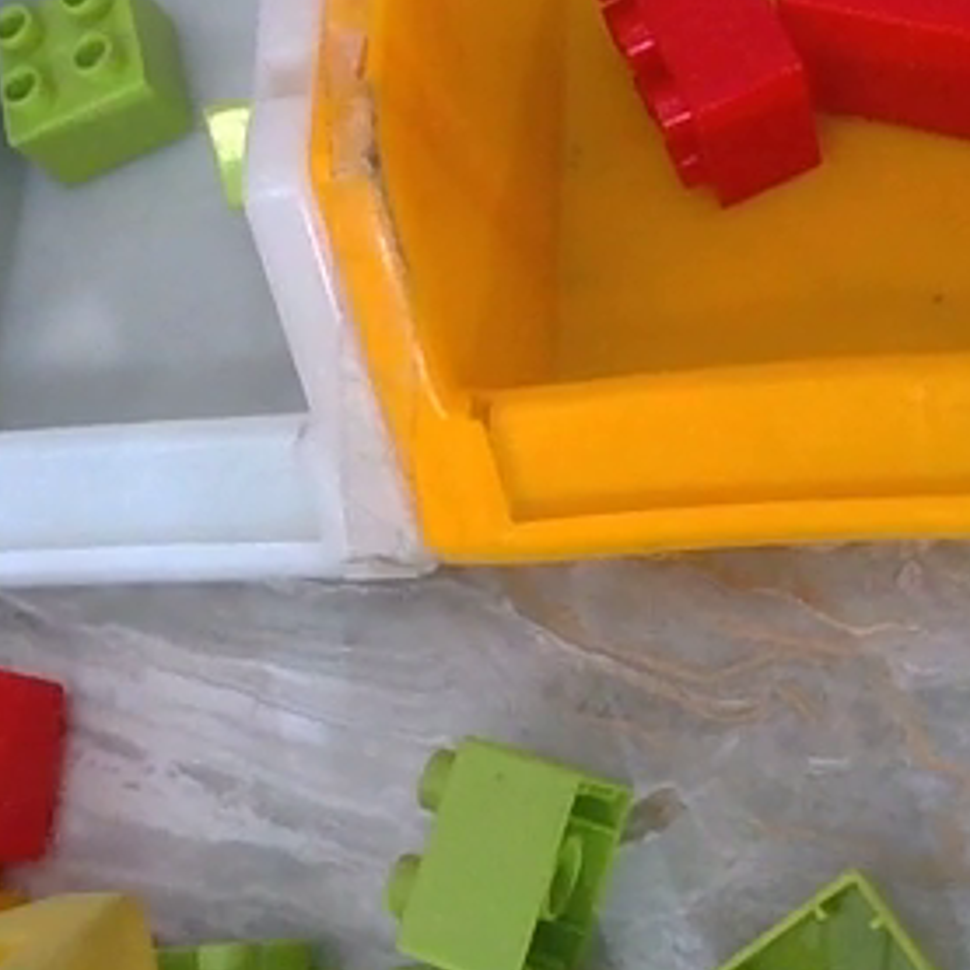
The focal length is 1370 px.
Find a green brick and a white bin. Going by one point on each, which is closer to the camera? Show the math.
Green brick: pixel (92, 71), depth ≈ 26.6 cm
White bin: pixel (50, 488), depth ≈ 22.0 cm
Depths: 22.0 < 26.6
Closer to the camera: white bin
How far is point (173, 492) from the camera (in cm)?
21.5
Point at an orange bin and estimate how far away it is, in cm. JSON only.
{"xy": [817, 435], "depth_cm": 18.8}
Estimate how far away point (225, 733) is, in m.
0.244
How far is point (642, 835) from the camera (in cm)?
21.9
